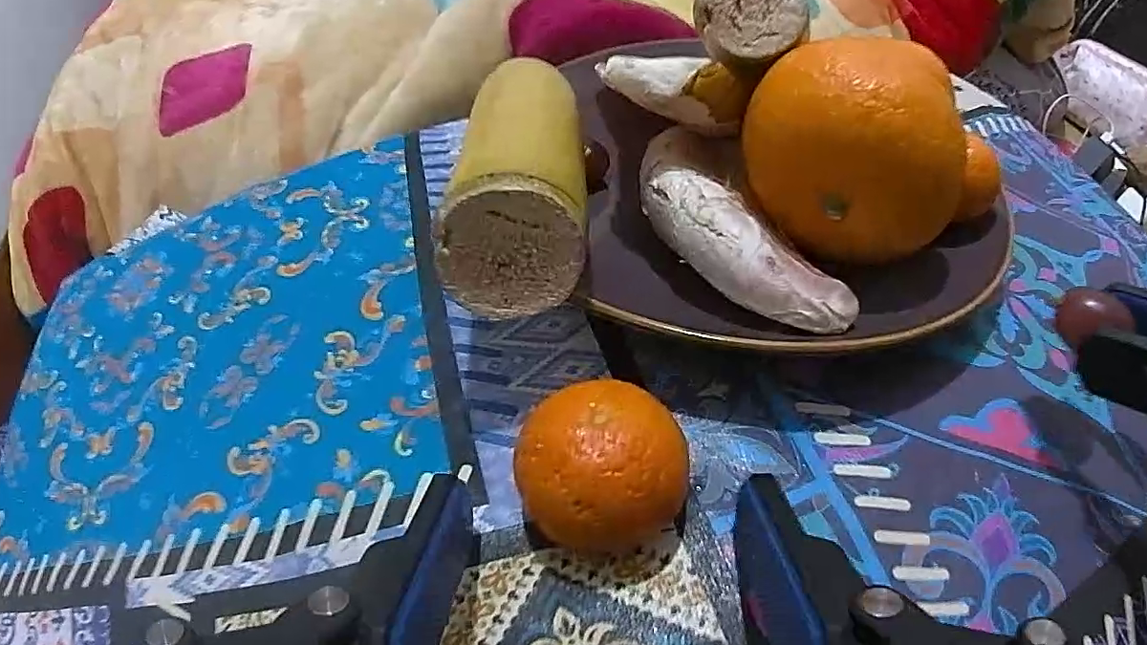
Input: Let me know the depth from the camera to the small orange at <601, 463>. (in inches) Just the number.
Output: 4.3
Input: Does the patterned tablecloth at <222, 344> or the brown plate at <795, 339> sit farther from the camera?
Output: patterned tablecloth
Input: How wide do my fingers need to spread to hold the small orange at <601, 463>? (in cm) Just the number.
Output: 3.6
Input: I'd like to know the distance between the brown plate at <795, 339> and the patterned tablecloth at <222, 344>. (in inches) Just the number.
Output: 7.0
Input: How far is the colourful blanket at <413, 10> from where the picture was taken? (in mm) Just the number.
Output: 418
